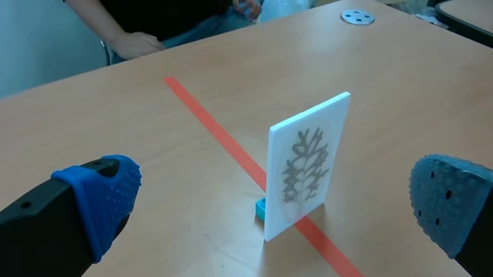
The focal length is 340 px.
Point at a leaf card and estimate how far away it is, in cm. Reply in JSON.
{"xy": [304, 140], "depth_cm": 29.9}
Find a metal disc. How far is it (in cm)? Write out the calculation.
Location: (356, 16)
Opposite edges: (341, 17), (373, 17)
Apparent size = 373 - 341 = 32 px
Actual size ~ 7.6 cm
Depth = focal length * actual size / apparent size = 340 * 7.6 / 32 = 80.8 cm
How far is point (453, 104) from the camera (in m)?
0.548
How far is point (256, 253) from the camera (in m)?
0.359
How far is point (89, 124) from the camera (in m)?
0.512
